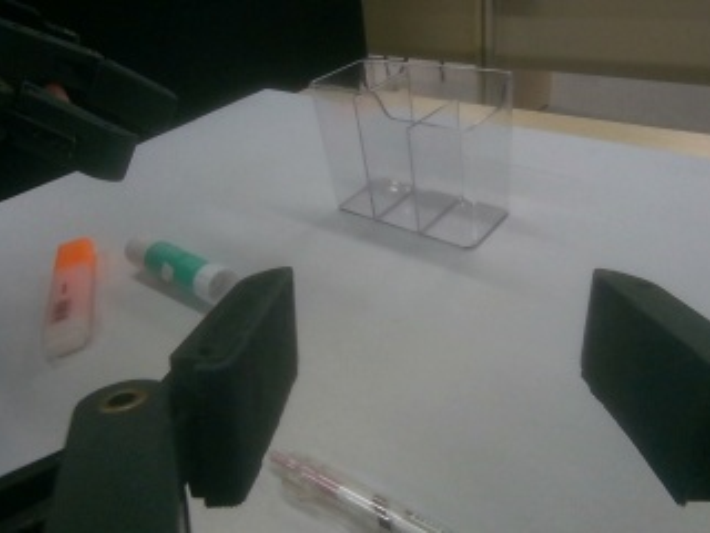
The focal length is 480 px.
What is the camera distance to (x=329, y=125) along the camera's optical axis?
13.54 inches

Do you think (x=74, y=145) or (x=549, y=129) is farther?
(x=549, y=129)

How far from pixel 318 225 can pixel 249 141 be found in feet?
0.708

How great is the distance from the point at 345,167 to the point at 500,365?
18.9cm

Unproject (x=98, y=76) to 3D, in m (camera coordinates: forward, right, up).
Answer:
(0.263, -0.133, 0.099)

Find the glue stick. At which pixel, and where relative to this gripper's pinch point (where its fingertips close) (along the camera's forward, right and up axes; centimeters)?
(176, 267), offset (21.2, -13.3, 0.6)

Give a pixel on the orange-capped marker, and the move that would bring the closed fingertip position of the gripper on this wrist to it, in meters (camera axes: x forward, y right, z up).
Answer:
[69, 294], offset (0.221, -0.205, -0.012)

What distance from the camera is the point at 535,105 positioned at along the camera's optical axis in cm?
216.1

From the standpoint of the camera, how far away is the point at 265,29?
141.8 centimetres

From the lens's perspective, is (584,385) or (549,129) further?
(549,129)

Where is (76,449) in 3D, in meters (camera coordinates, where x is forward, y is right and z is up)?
(0.057, -0.031, -0.021)

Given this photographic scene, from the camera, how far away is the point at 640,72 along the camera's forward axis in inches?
57.15

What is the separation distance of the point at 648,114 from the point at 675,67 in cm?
71.2

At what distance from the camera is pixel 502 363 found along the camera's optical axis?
24.2 centimetres

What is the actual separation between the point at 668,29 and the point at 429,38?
0.835 metres

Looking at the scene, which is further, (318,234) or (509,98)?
(318,234)

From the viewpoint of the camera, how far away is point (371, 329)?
278 millimetres

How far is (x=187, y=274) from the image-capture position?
317 mm

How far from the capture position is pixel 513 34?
64.55 inches
